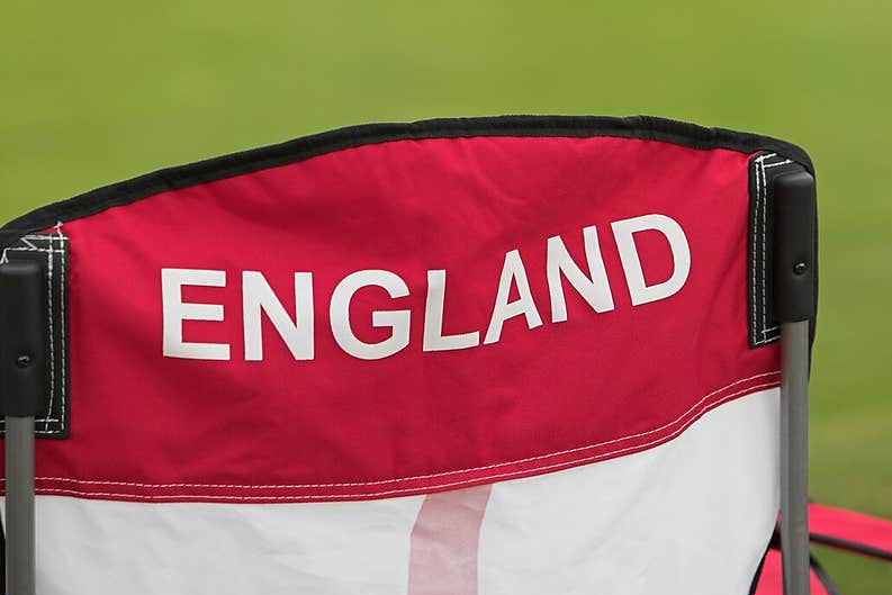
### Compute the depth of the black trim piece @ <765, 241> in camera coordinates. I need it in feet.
Maybe 4.8 ft.

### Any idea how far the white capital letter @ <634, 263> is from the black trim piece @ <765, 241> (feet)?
Approximately 0.3 ft.

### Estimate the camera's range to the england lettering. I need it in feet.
About 4.4 ft from the camera.

